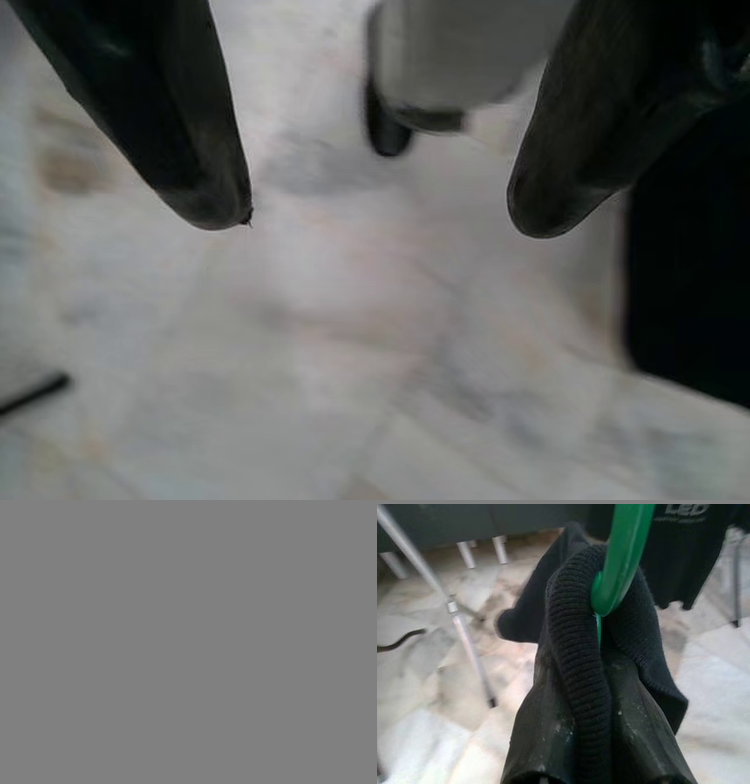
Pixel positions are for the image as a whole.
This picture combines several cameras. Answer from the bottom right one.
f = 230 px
How far back from the lens is the spot at pixel (736, 665)?
87.1 centimeters

How far back from the lens is the spot at pixel (484, 676)?
77.0 centimeters

How far back from the lens is the spot at pixel (744, 650)?
90.3 centimeters

How far back from the lens is the spot at pixel (463, 720)?
80.0 centimeters

How far back from the lens is the spot at pixel (437, 660)?
94.3 centimeters

How far back from the lens is the spot at pixel (709, 642)?
93.4 centimeters

If you measured straight from the spot at pixel (744, 650) to the spot at pixel (709, 642) with a ruler, what would you get?
13.0 centimeters

